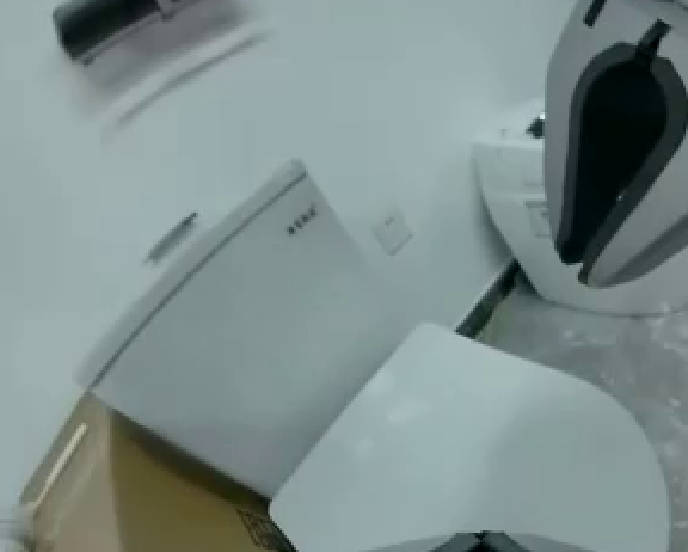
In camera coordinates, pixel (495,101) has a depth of 969 millimetres.
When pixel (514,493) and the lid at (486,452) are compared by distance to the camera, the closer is pixel (514,493).
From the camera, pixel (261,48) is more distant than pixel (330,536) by 309 millimetres.
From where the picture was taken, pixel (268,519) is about 482 millimetres away.
